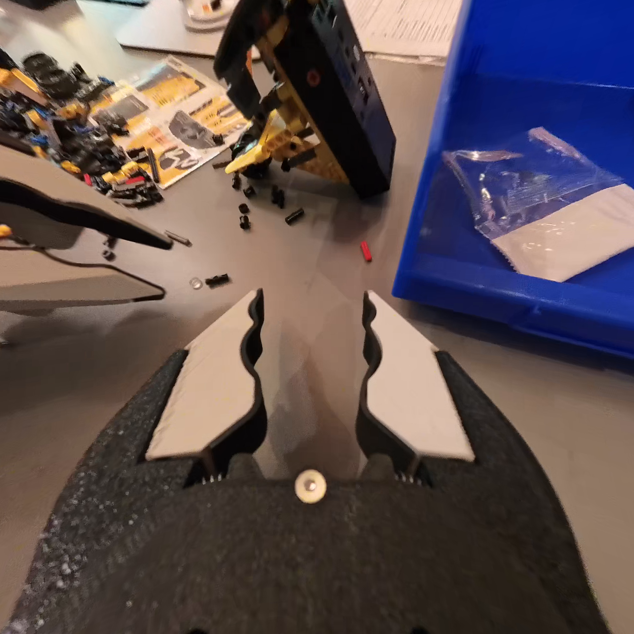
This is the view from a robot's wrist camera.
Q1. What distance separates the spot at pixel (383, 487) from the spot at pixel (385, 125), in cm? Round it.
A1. 23 cm

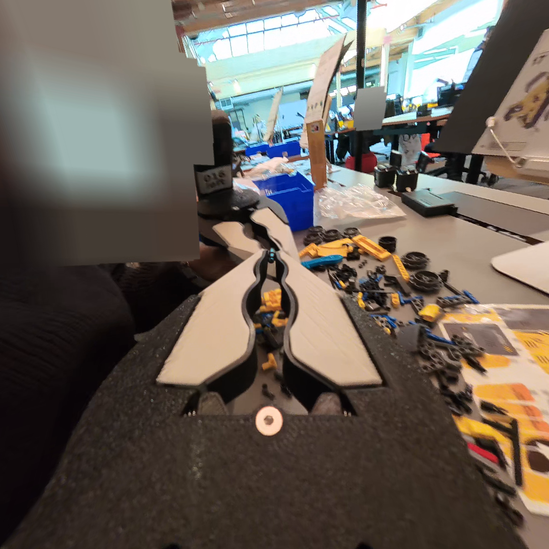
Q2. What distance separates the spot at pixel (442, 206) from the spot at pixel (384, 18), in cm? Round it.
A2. 714 cm

